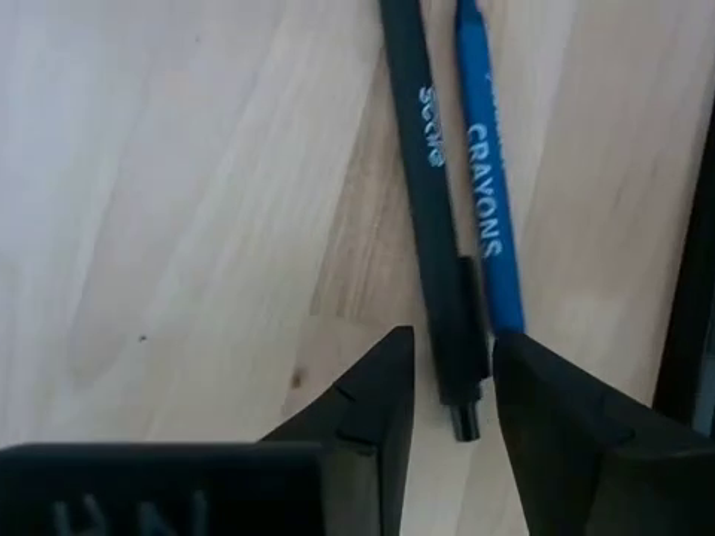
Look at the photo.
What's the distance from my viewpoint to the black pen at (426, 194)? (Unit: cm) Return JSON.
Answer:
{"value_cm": 10.9}
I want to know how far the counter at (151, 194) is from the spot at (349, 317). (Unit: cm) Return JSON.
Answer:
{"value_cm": 5.1}
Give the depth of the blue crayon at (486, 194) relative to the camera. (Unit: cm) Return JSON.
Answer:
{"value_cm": 11.1}
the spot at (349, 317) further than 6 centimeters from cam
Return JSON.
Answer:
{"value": true}
